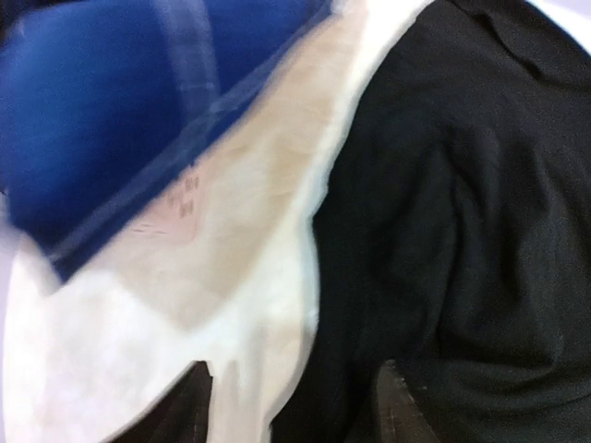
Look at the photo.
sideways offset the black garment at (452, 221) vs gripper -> 9.1 centimeters to the right
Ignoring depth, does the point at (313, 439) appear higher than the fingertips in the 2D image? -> no
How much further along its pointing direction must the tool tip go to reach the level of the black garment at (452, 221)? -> ~8.6 centimeters
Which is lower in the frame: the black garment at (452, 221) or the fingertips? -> the fingertips
